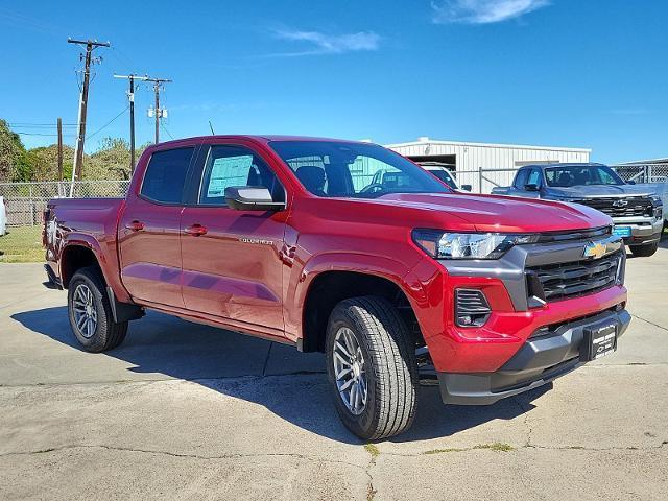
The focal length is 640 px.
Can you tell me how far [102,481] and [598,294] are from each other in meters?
2.91

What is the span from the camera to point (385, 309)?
360 centimetres

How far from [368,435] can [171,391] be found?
183 cm

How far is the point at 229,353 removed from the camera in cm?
593

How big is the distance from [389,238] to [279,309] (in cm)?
106

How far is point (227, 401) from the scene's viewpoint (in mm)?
4547

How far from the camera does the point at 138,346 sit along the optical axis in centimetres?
630

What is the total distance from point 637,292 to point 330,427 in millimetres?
5736

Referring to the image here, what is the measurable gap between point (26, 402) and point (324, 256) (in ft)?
8.51

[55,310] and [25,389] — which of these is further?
[55,310]

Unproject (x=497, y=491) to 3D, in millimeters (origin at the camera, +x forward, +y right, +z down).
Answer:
(3105, 795, 1171)

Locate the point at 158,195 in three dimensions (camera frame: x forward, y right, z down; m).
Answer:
(5.29, -1.46, -0.45)

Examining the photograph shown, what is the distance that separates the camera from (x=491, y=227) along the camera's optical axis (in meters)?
3.24

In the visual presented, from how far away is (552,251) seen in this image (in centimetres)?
337

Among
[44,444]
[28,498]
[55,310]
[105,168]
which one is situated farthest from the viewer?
[105,168]

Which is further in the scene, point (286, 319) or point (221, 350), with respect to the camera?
point (221, 350)

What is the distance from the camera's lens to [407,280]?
330cm

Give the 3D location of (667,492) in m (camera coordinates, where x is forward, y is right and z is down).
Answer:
(3.04, 1.59, 1.15)

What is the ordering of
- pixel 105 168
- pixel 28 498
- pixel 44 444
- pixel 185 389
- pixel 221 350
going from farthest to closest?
pixel 105 168 → pixel 221 350 → pixel 185 389 → pixel 44 444 → pixel 28 498

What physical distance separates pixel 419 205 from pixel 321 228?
1.96 feet

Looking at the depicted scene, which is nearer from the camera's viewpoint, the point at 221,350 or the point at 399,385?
the point at 399,385

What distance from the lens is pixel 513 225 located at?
10.7 ft

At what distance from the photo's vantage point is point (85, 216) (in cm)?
593
